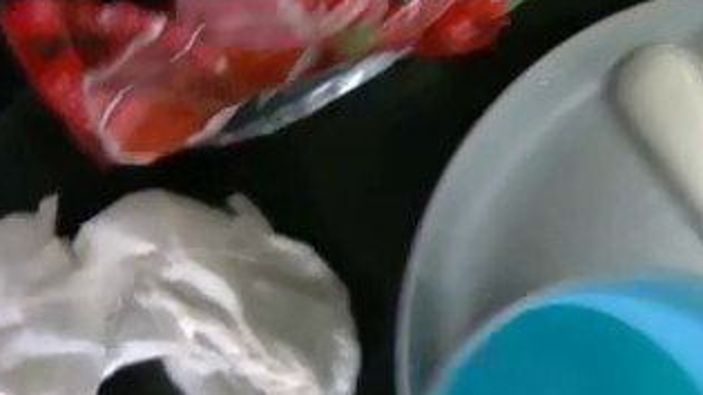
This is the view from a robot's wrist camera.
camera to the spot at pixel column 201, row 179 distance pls Roughly 8.0 inches.
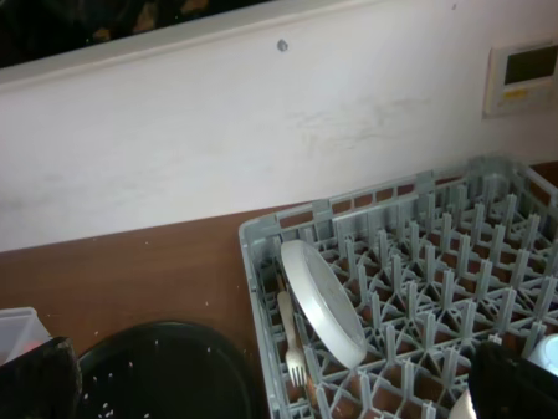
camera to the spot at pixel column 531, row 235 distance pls Roughly 24.7 inches.
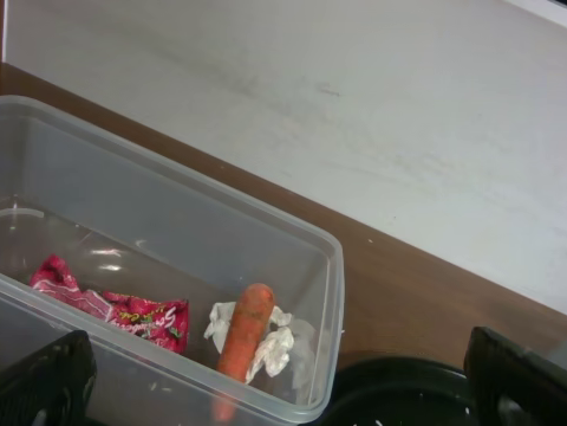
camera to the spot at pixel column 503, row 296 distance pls Roughly 24.1 inches.
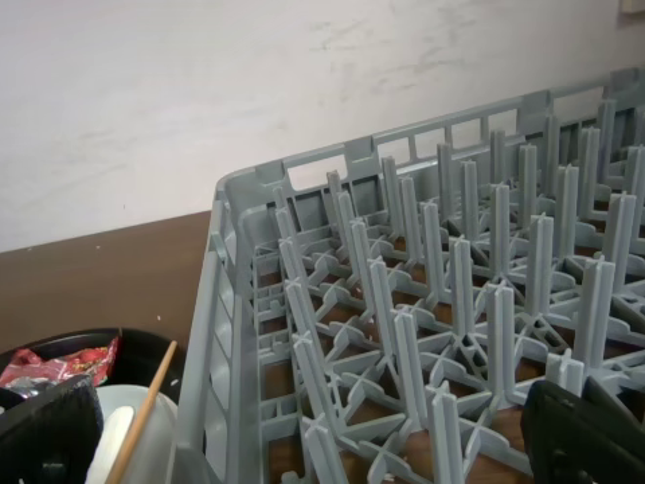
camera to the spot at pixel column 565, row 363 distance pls Roughly 7.2 inches.
